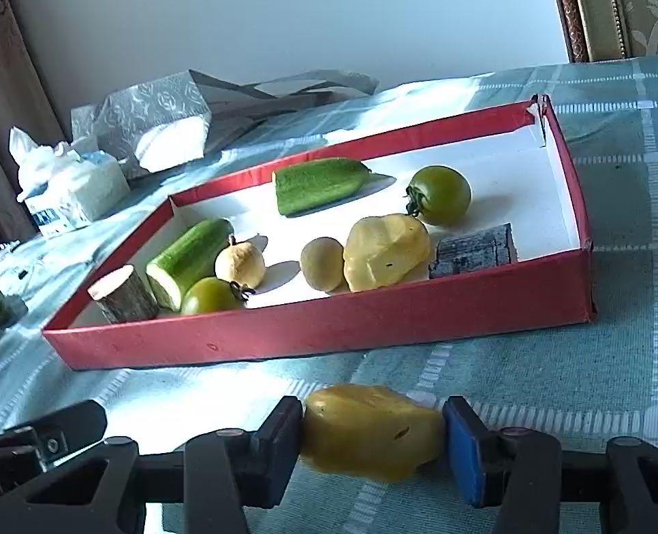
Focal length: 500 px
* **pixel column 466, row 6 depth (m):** 0.63
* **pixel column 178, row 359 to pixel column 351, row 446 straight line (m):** 0.16
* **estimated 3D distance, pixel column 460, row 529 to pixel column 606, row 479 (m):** 0.07
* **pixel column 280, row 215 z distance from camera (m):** 0.36
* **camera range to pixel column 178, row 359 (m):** 0.26
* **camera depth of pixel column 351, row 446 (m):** 0.12
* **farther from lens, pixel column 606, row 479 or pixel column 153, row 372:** pixel column 153, row 372
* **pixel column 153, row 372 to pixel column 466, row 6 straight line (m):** 0.63
